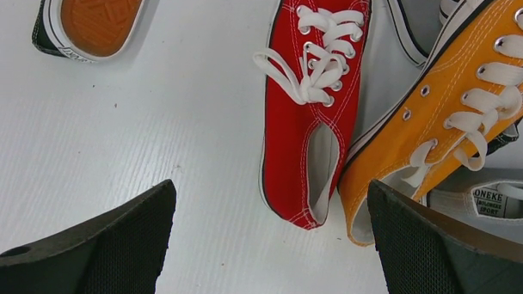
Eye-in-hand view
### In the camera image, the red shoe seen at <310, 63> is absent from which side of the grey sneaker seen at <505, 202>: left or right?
Right.

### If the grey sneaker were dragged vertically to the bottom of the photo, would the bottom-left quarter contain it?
No.

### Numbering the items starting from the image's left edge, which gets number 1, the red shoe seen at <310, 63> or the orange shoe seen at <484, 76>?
The red shoe.

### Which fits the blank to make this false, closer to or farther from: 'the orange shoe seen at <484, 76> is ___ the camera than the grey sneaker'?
Farther from.

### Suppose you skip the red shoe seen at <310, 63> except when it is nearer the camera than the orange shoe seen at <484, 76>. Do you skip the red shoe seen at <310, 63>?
Yes.

